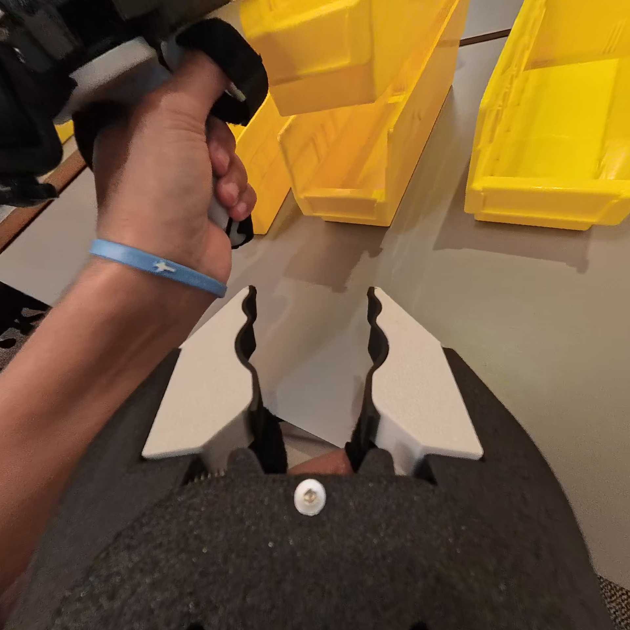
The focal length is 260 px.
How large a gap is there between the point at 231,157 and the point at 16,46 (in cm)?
8.9

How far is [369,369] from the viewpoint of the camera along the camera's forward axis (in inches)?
8.42

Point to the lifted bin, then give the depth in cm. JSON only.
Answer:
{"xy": [324, 61], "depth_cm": 15.1}

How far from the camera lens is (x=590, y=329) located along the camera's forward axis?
18.1 cm

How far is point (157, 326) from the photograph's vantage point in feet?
0.474

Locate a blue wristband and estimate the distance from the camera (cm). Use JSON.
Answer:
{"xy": [153, 266], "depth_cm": 12.5}

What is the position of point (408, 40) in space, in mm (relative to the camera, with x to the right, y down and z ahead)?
(61, -178, 171)

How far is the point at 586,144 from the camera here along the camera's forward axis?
24.8 cm

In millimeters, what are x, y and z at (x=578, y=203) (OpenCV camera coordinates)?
(181, -77, 182)

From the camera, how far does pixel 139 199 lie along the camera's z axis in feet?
0.405

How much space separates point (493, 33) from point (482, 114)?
0.380 metres

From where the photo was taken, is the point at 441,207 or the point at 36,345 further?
the point at 441,207

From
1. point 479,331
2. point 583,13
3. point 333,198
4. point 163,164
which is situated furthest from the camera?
point 583,13

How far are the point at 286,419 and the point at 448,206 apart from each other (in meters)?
0.258

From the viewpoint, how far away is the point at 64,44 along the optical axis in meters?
0.091

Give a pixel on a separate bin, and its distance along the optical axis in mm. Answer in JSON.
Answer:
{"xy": [551, 136], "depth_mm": 266}

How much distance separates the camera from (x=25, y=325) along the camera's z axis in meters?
1.088

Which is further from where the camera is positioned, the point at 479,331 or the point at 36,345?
the point at 479,331

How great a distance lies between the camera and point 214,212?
16.8cm

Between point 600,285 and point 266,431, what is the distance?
281 millimetres
